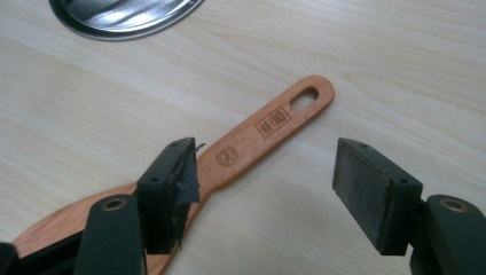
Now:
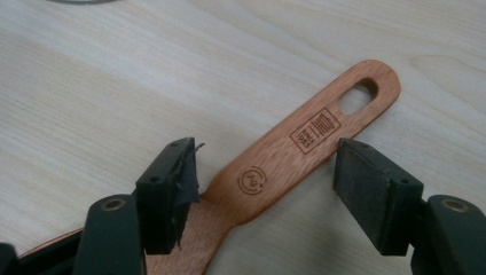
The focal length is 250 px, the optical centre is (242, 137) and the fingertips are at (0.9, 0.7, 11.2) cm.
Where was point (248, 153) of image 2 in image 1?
[225, 138]
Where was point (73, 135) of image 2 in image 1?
[101, 129]
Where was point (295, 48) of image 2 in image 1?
[261, 69]
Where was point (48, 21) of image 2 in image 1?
[91, 53]
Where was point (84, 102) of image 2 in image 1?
[110, 107]
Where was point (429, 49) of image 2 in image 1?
[358, 69]
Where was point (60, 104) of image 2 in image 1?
[93, 108]
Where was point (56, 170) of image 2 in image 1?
[86, 154]
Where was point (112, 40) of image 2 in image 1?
[134, 65]
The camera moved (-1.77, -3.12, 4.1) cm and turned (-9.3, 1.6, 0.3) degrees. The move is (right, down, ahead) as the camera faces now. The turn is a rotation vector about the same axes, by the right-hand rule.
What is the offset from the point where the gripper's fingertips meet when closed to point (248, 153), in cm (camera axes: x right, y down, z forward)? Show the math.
Match in image 1: (225, 138)
Lens distortion: small
Corrected for the turn = (225, 138) rotated by (9.3, -1.6, -0.3) degrees = (218, 97)
Parallax in y = 97 - 153 = -56 px
Pixels from centre = 97 - 137 = -40 px
Depth = (focal length · move down - pixels from centre · move ahead) / parallax = (250 · (-3.12) - (-40) · 4.1) / (-56) = (-780 - (-164)) / (-56) = -616 / (-56) = 11.0 cm
Right of the camera = (x - centre x) · depth / focal length = (248 - 242) · 11.0 / 250 = 0.3 cm
Down from the camera = (y - centre y) · depth / focal length = (153 - 137) · 11.0 / 250 = 0.7 cm
Offset = (right, down, depth) - fingertips = (0.3, 0.7, 11.0) - (0.9, 0.7, 11.2) = (-0.6, 0.0, -0.2) cm
Between the fingers? yes
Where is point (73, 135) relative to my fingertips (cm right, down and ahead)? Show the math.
Match in image 1: (101, 129)
Lens distortion: small
Corrected for the turn = (101, 129) rotated by (9.3, -1.6, -0.3) degrees = (89, 88)
Parallax in y = 88 - 135 = -47 px
Pixels from centre = 88 - 137 = -49 px
Depth = (focal length · move down - pixels from centre · move ahead) / parallax = (250 · (-3.12) - (-49) · 4.1) / (-47) = (-780 - (-200.9)) / (-47) = -579.1 / (-47) = 12.3 cm
Right of the camera = (x - centre x) · depth / focal length = (73 - 242) · 12.3 / 250 = -8.3 cm
Down from the camera = (y - centre y) · depth / focal length = (135 - 137) · 12.3 / 250 = -0.1 cm
Offset = (right, down, depth) - fingertips = (-8.3, -0.1, 12.3) - (0.9, 0.7, 11.2) = (-9.2, -0.8, 1.1) cm
Between the fingers? no
